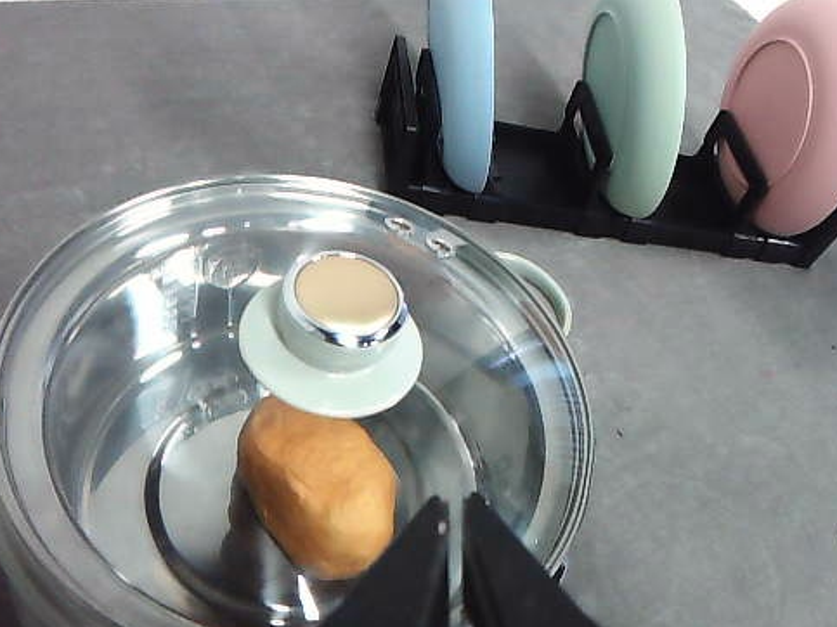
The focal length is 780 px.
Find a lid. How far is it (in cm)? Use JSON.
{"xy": [122, 388], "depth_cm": 37.1}
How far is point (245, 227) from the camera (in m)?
0.387
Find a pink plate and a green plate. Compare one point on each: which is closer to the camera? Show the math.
Pink plate: at (799, 96), depth ≈ 62.6 cm
Green plate: at (635, 73), depth ≈ 56.6 cm
Depths: 56.6 < 62.6
Closer: green plate
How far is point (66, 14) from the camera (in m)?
0.659
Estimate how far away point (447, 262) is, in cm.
39.4
